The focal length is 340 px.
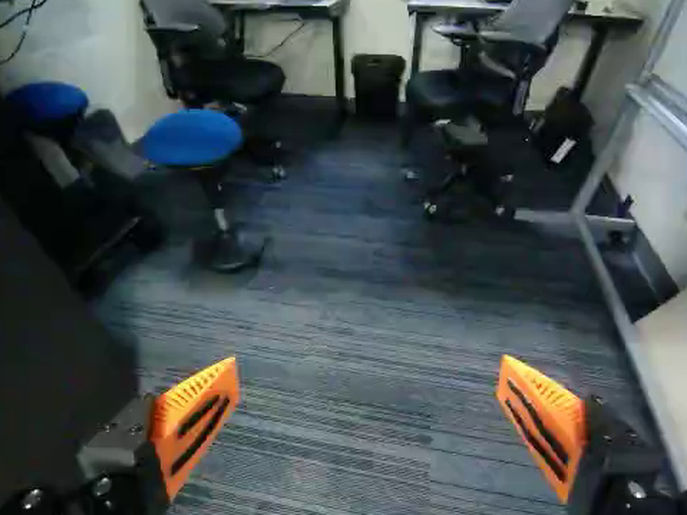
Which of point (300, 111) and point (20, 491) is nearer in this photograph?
point (20, 491)

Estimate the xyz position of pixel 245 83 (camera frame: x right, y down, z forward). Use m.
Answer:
(-0.467, -0.833, 1.761)

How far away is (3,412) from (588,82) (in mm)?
3150

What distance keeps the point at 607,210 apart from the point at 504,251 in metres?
0.71

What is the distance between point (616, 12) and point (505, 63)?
0.88 metres

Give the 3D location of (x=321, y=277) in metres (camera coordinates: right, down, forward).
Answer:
(-0.091, 0.089, 1.482)

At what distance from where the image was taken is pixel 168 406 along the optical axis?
0.437 ft

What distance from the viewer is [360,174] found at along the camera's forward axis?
2.14 meters

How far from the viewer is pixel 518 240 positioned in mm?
1608

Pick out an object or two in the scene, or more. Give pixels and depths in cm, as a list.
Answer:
- bin (379, 81): 251.7 cm

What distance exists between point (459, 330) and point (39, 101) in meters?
1.91

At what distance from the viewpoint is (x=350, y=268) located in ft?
4.97

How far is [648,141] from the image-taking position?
1.57 m

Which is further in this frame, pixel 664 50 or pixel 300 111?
pixel 300 111

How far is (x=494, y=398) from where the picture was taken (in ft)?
3.41

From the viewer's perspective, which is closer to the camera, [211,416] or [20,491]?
[211,416]

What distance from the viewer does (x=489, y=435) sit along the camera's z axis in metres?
0.95

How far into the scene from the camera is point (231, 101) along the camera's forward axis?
70.41 inches
